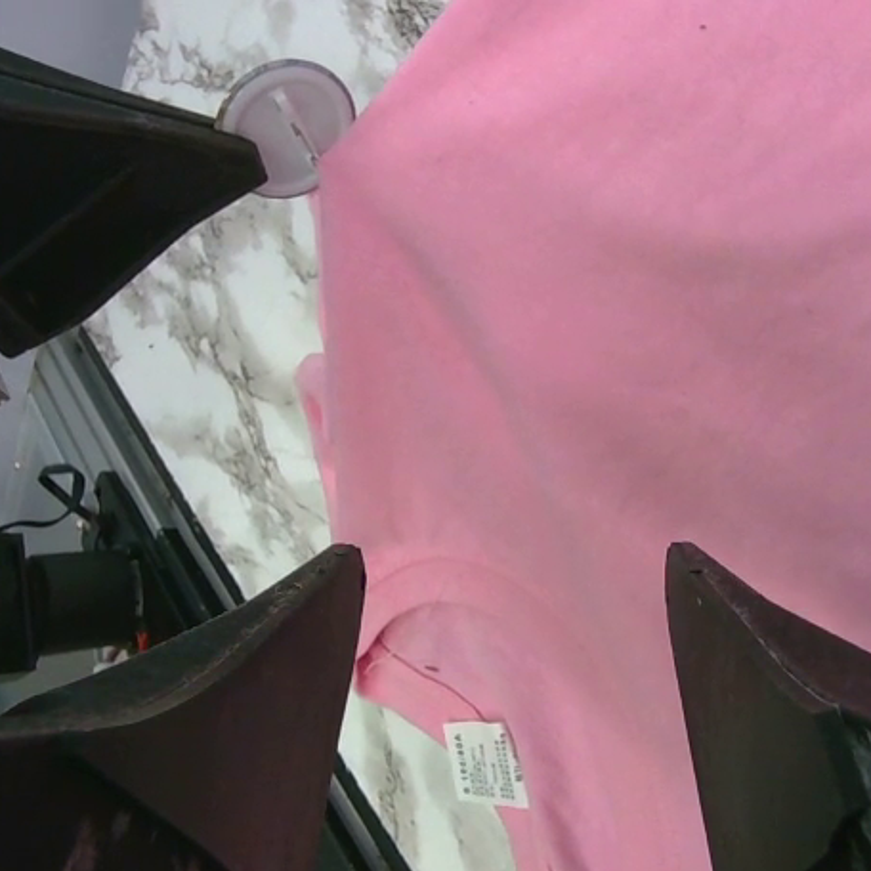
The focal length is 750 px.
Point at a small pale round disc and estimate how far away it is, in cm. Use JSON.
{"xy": [289, 127], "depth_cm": 21.9}
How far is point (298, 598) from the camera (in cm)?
11.1
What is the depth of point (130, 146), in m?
0.19
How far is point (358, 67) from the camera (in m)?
0.35
